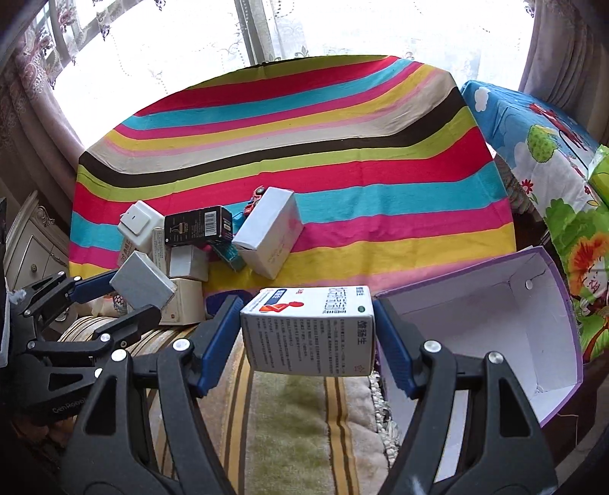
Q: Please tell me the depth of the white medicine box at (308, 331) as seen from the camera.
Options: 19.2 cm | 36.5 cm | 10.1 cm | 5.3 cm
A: 10.1 cm
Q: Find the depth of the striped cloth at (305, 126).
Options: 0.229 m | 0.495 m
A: 0.495 m
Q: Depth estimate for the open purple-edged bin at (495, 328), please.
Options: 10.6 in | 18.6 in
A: 10.6 in
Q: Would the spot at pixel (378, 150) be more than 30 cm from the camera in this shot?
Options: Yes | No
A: Yes
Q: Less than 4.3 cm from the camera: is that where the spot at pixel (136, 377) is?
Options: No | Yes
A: No
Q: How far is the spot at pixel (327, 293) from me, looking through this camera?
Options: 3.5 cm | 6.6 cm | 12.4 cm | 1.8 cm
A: 12.4 cm
